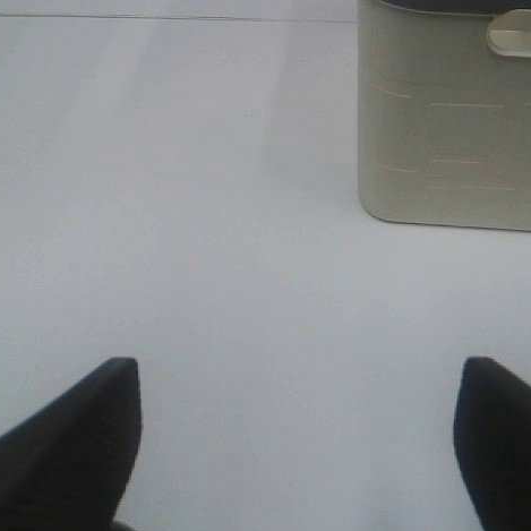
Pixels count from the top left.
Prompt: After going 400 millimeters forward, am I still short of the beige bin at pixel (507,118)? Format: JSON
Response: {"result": false}

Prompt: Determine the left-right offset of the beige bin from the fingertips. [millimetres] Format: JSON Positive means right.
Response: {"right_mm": 144}

